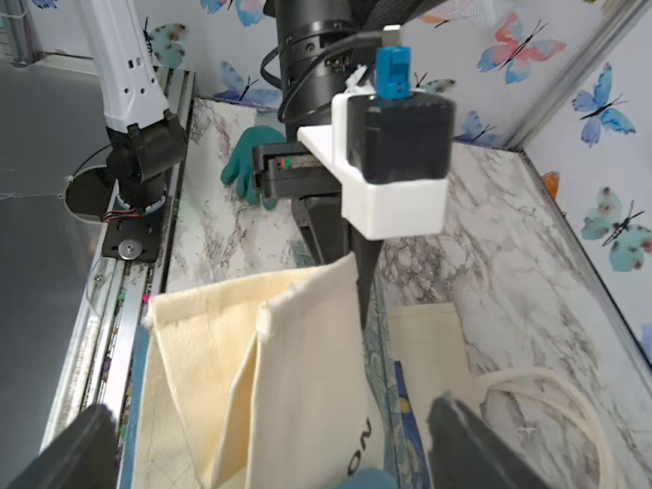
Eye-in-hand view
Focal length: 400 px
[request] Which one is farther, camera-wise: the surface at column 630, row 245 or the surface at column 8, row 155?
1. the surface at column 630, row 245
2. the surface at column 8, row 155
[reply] 1. the surface at column 630, row 245
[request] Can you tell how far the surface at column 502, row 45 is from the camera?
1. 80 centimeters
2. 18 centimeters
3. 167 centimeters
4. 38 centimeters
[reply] 1. 80 centimeters
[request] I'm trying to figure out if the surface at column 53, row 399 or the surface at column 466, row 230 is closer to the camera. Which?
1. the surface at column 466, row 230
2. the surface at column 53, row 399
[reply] 2. the surface at column 53, row 399
